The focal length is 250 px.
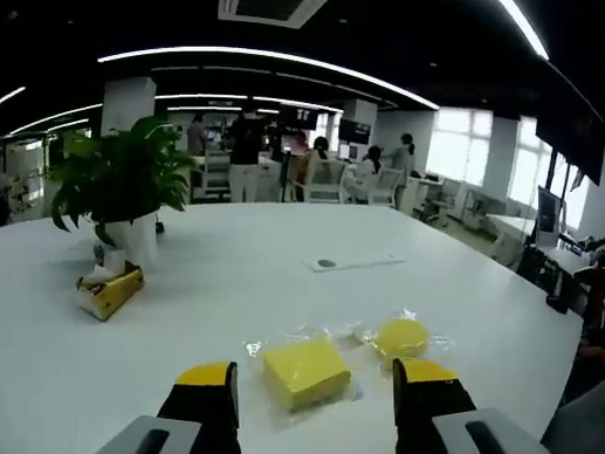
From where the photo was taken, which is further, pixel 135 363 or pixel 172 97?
pixel 172 97

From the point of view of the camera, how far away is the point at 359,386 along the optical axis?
270mm

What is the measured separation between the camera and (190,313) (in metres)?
0.373

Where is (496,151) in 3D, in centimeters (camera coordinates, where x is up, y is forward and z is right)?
(165.0, 373.4, 389.6)

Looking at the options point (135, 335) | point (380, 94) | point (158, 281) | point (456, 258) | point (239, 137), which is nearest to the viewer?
point (135, 335)

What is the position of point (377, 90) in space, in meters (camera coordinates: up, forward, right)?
(3.457, 5.352, 1.811)

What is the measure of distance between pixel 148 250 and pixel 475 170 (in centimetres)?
563.6

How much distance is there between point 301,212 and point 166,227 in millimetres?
530

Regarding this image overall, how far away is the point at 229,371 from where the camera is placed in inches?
3.39

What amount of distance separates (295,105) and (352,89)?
3.080 meters

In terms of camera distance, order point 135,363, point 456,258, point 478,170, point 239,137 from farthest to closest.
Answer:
point 478,170 > point 239,137 > point 456,258 > point 135,363

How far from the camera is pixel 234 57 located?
12.924 ft

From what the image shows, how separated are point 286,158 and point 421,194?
2.766 m

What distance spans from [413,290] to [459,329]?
0.150 meters

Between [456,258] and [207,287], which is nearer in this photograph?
[207,287]

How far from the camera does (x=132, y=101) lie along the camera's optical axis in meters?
3.691

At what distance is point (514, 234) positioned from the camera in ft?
5.293

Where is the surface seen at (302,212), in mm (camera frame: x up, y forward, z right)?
(60, 1020, 0)

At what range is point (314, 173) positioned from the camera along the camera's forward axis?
2751 mm

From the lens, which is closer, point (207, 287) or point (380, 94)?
point (207, 287)

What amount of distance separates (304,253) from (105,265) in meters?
0.480

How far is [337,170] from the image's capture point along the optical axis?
2843mm

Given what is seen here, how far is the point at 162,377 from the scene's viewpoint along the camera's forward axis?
240 mm
